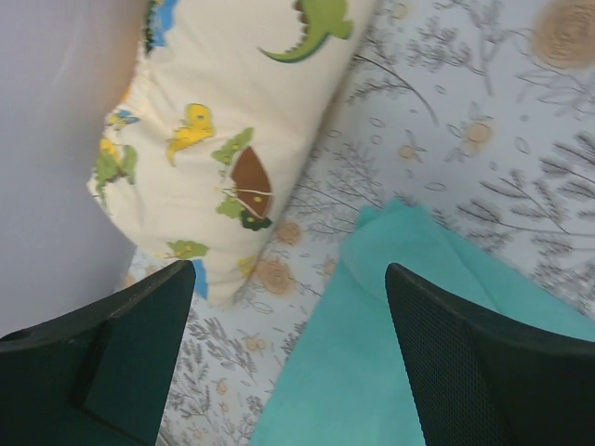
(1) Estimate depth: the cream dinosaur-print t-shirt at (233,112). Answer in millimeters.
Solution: Its depth is about 246 mm.
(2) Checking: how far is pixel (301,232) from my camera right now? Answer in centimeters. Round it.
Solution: It's 28 cm away.
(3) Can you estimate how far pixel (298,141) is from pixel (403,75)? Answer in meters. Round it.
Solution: Close to 0.08 m.
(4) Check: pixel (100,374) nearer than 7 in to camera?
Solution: Yes
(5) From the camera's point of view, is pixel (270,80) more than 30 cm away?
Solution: No
